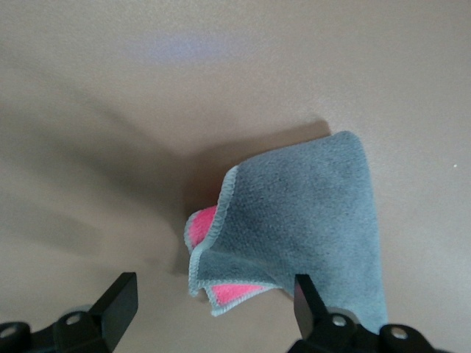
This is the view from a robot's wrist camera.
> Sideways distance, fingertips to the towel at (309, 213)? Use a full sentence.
The horizontal offset in the image from the tool tip to the towel is 5.1 cm right.
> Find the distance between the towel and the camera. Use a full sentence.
The picture puts the towel at a depth of 15.8 cm.
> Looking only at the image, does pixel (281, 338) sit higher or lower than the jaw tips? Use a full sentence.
In the image, pixel (281, 338) appears lower than the jaw tips.
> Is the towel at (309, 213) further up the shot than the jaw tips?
Yes.
